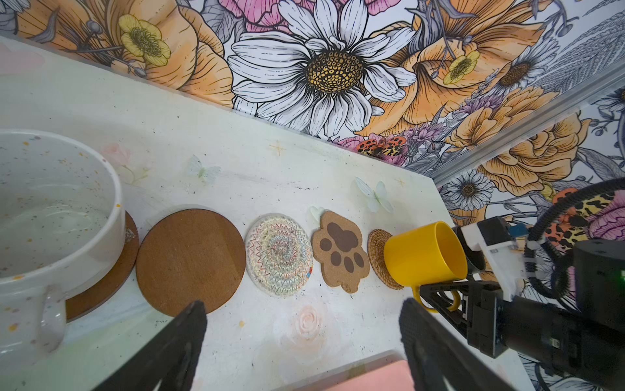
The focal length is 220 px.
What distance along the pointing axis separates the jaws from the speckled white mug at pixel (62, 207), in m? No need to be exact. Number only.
0.11
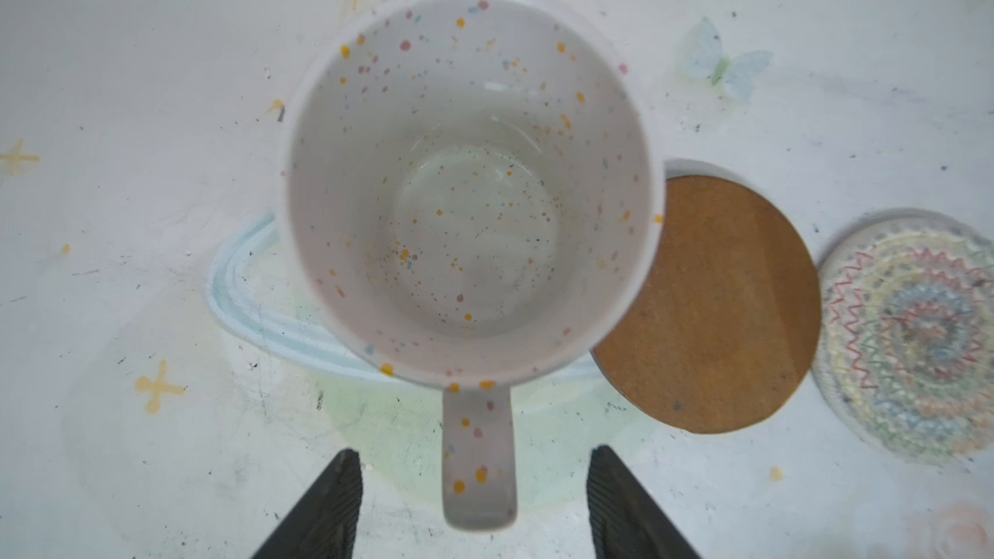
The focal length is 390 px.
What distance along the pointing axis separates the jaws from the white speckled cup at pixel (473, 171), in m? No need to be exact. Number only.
0.11
